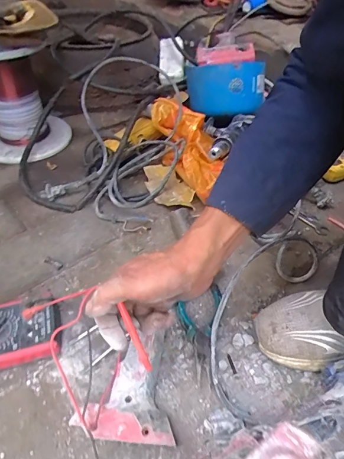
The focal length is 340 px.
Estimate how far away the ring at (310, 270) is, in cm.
53.6
